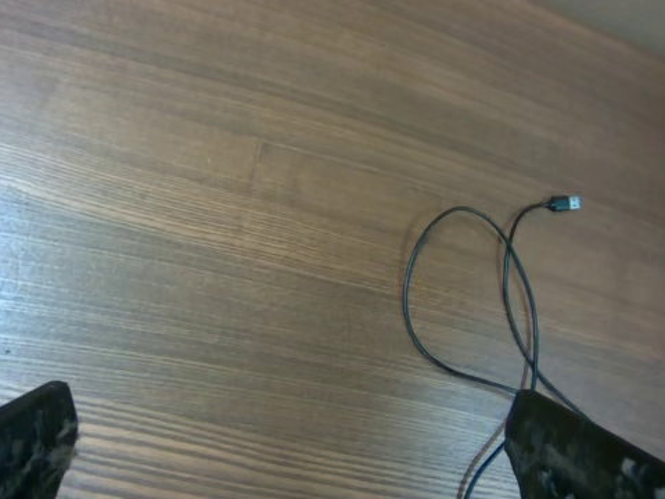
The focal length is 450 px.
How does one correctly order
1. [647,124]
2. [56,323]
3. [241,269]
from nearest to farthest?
[56,323] → [241,269] → [647,124]

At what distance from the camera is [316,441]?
1.069 ft

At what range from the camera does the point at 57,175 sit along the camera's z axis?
0.313m

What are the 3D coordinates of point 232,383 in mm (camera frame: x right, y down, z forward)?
(-73, 96, 317)

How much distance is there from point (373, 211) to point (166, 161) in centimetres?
17.7

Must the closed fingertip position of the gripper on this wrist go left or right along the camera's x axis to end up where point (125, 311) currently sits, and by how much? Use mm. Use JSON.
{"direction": "left", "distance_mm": 138}

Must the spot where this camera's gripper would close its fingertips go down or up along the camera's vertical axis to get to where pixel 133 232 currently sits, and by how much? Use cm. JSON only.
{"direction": "up", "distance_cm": 4.7}

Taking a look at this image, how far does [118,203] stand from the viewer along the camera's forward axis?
323 mm

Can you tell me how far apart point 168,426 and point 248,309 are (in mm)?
97

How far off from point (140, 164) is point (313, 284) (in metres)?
0.165

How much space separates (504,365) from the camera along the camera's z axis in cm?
39.7

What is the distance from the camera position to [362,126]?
416 mm

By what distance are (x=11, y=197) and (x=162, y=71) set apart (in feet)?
0.510

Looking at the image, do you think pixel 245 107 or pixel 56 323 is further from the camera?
pixel 245 107

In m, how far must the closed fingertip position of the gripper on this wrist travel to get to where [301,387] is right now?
0.248

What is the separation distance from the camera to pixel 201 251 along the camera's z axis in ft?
1.098

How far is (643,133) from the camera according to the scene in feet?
1.795

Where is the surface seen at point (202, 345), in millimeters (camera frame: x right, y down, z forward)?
(-94, 69, 317)

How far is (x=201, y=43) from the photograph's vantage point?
0.384 metres

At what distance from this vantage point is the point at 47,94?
327mm

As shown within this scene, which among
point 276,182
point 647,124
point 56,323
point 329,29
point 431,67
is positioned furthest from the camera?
point 647,124

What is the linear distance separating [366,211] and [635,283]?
29.7 centimetres

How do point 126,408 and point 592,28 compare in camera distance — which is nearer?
point 126,408

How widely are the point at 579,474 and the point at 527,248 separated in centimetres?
39.4

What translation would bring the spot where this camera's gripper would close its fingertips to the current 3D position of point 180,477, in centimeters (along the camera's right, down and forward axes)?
(-9.2, 11.8, 19.4)

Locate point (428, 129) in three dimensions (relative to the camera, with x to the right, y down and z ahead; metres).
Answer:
(0.092, -0.116, 0.442)

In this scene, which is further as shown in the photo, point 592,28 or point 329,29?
point 592,28
